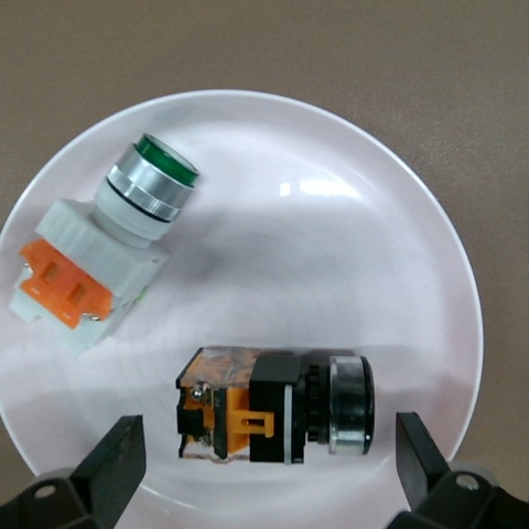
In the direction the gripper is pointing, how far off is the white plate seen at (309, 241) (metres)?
approximately 0.006 m
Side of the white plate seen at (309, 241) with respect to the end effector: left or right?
right
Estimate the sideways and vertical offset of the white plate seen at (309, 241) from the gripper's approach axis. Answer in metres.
right by 0.015 m, up by 0.069 m
